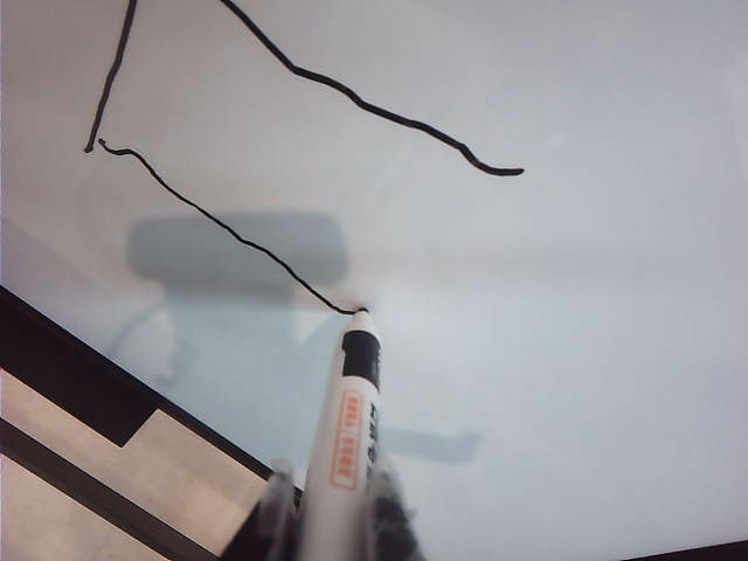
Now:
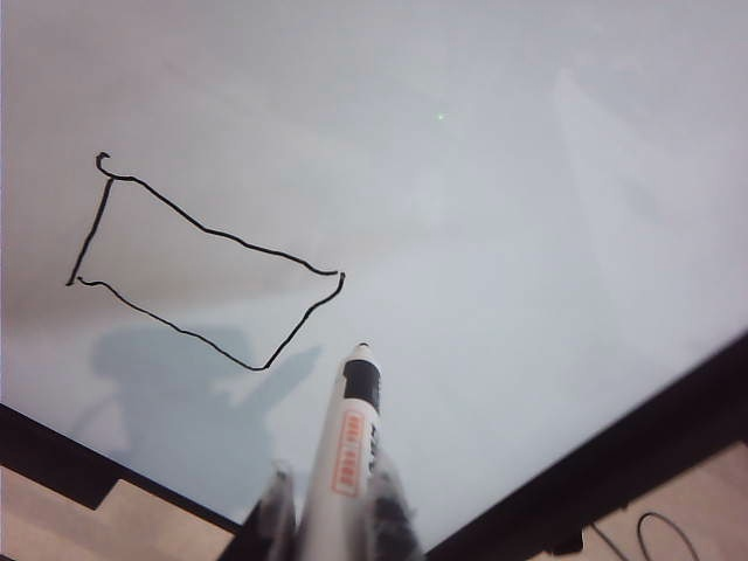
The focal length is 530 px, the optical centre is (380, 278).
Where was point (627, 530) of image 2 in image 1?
hidden
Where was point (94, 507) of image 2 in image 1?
[121, 444]
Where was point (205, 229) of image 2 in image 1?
[293, 67]
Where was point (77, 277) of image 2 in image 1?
[98, 140]
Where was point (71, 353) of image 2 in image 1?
[98, 251]
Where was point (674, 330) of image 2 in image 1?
out of view
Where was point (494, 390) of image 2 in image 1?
out of view
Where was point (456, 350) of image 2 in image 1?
[710, 332]
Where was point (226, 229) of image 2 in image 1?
[328, 71]
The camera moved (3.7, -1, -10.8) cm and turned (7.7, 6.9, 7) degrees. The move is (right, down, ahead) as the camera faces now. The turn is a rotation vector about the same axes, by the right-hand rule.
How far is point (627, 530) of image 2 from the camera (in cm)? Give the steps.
In image 1: hidden, so can't triangulate
Estimated depth: about 152.9 cm
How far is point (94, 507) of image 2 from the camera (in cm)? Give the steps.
In image 1: (121, 444)
Lens distortion: small
Corrected for the turn = (121, 444) rotated by (-7.7, -6.9, -7) degrees = (48, 581)
Disparity in y = 581 - 507 = 74 px
Pixels from centre = 581 - 278 = 303 px
Depth = (focal length * move down - pixels from centre * move ahead) / disparity = (530 * (-1) - 303 * (-10.8)) / 74 = (-530 - (-3272.4)) / 74 = 2742.4 / 74 = 37.1 cm
